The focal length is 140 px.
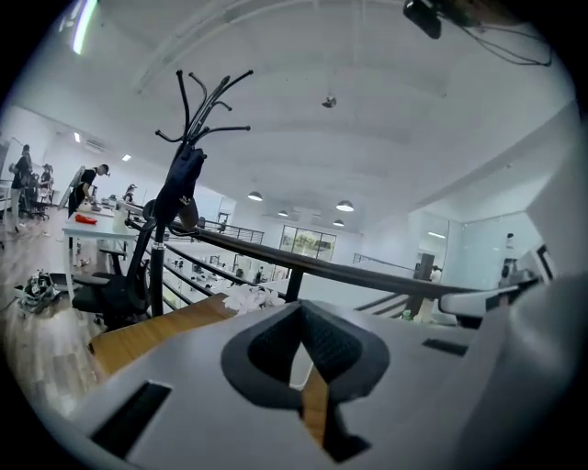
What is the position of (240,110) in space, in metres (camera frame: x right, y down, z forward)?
(-1.232, -2.753, 2.335)

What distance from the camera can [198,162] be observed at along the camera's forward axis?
36.6cm

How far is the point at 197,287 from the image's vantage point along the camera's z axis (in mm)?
828

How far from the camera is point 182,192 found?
0.339 metres

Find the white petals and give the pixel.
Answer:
[253, 296]

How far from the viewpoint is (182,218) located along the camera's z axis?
17.82 inches

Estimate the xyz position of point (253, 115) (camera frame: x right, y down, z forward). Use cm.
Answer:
(-96.1, -268.9, 247.0)

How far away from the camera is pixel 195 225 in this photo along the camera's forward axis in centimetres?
49.7

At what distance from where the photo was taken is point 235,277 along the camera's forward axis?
30.11 inches

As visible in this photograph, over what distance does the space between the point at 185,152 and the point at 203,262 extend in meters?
0.723

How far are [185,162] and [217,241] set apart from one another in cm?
52.6

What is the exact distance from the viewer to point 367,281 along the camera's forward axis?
0.566m

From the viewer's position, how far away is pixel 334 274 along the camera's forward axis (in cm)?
60.7
